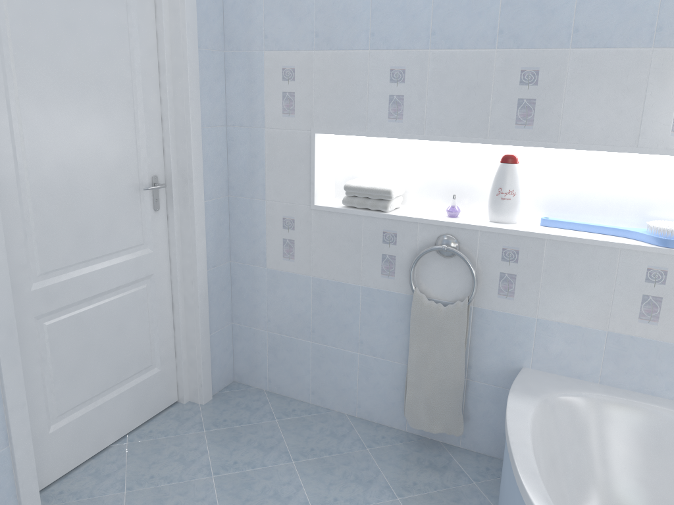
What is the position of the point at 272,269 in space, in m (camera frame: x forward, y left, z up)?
(2.82, 0.31, -0.08)

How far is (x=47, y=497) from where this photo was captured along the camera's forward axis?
2210 millimetres

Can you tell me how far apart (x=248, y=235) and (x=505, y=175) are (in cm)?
124

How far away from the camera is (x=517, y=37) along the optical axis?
208cm

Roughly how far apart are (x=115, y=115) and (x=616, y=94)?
1.85 metres

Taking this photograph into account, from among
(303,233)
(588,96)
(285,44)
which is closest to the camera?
(588,96)

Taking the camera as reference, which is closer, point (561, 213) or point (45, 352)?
point (45, 352)

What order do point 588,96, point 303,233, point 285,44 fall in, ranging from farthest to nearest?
point 303,233, point 285,44, point 588,96

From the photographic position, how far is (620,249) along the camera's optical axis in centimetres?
209

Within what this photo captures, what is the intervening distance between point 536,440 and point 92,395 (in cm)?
174

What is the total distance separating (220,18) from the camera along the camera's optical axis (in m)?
2.60

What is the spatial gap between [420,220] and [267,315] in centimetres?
96

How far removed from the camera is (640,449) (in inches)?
82.4

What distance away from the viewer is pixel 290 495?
2251 millimetres

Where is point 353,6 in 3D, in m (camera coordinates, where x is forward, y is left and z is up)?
(2.33, -0.07, 0.98)

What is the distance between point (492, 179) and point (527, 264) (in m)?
0.40

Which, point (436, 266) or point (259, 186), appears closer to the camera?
point (436, 266)

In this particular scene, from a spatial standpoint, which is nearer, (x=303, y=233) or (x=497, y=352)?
(x=497, y=352)

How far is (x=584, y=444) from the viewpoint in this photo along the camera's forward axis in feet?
7.04

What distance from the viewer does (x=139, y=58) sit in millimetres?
2366

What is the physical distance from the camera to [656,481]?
80.9 inches

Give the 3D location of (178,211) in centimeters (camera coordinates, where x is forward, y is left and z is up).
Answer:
(264, 72, 19)

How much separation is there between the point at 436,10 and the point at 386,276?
1.08 meters
